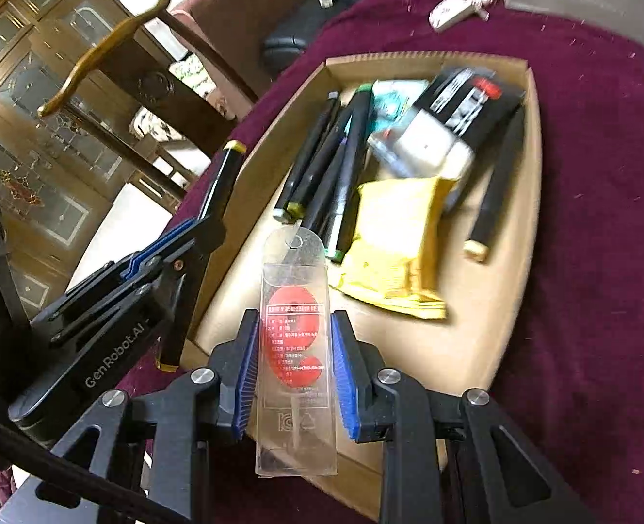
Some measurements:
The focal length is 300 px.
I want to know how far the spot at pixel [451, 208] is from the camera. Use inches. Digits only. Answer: 6.6
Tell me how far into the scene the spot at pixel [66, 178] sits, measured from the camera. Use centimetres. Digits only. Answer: 183.5
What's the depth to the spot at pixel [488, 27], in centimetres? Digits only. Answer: 23.5
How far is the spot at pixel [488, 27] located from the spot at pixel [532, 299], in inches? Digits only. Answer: 12.9
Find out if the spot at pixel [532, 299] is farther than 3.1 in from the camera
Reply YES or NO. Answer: YES
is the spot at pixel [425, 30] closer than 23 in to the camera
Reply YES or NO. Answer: YES
